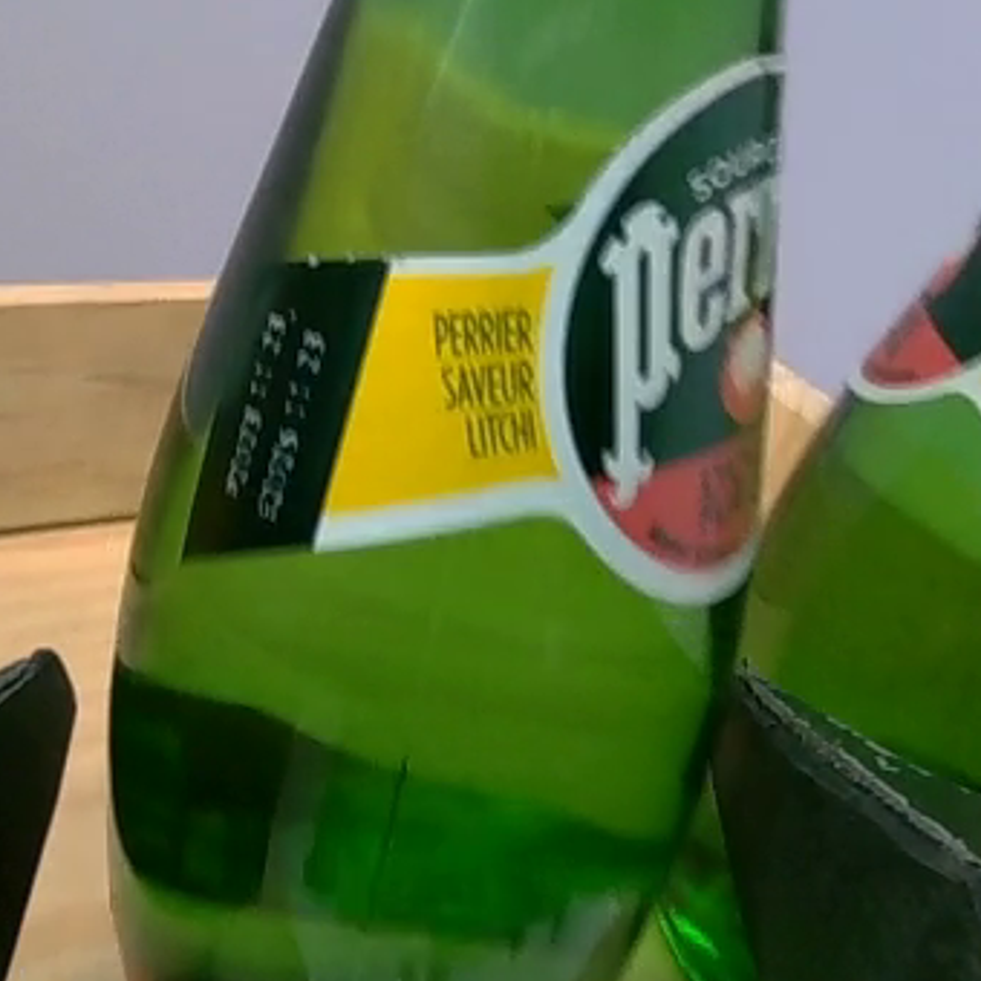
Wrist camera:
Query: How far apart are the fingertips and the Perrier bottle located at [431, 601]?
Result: 5.9 centimeters
